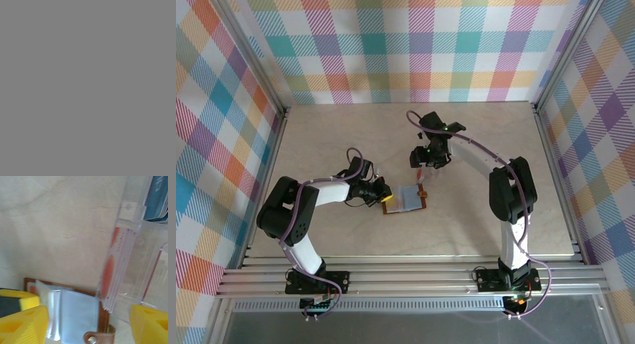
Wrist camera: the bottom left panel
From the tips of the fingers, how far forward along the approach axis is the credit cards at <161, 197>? approximately 4.4 cm
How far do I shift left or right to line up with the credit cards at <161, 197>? right: 5.4 cm
